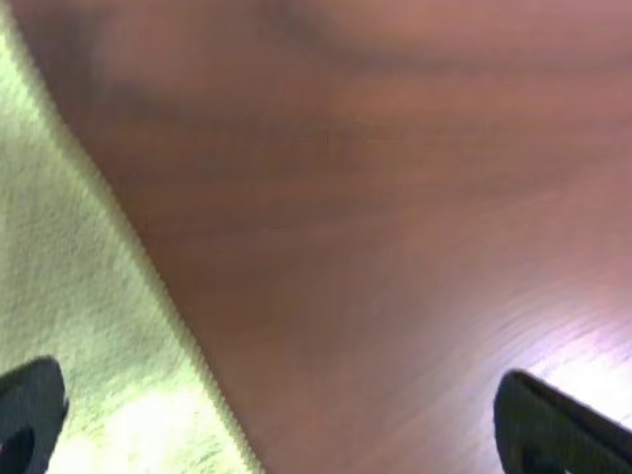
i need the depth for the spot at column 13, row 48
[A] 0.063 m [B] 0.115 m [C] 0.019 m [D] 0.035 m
B

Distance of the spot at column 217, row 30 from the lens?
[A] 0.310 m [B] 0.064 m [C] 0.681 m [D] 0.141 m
D

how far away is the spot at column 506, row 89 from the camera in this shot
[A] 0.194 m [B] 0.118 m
A

